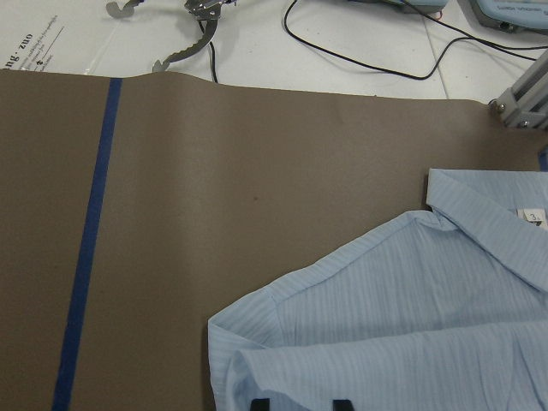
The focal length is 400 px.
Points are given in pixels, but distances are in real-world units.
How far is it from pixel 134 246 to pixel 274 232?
10.3 cm

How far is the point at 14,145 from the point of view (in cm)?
30.7

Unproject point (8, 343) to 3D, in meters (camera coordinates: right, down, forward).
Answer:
(-0.165, 0.084, 0.245)

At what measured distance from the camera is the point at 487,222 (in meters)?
0.335

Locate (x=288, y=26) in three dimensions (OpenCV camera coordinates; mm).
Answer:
(20, -261, 572)

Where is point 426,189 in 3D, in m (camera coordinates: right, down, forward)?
(0.133, -0.016, 0.348)

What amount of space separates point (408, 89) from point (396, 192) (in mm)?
273

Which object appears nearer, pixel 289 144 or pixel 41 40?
pixel 289 144

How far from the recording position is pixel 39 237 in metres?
0.278

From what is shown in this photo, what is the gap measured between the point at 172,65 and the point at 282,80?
0.466 feet

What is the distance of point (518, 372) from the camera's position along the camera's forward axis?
284mm

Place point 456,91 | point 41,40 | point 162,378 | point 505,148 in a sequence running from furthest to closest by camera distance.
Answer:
point 456,91 > point 41,40 > point 505,148 > point 162,378

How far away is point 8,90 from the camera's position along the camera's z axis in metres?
0.328

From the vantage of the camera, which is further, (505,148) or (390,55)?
(390,55)

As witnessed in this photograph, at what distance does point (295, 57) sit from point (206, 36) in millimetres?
123

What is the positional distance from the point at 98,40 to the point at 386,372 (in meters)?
0.499

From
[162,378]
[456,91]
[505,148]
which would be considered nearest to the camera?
[162,378]

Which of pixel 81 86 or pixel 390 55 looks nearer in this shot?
pixel 81 86

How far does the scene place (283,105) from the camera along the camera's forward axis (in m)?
0.365

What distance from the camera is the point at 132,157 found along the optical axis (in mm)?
317

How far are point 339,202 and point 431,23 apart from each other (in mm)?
455

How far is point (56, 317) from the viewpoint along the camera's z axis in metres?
0.257

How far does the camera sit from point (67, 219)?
287mm
